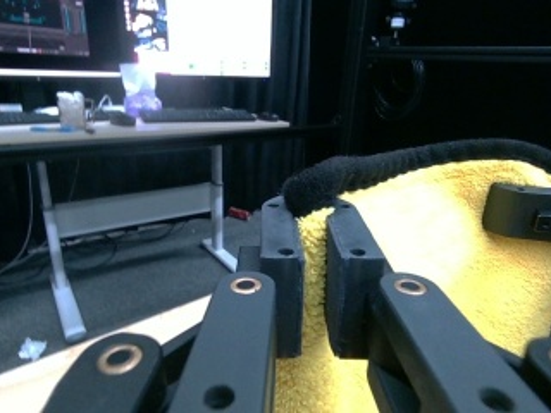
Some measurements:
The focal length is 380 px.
In terms of depth, which comes first from the camera: pixel [334, 107] or pixel [450, 47]? pixel [450, 47]
desk visible? yes
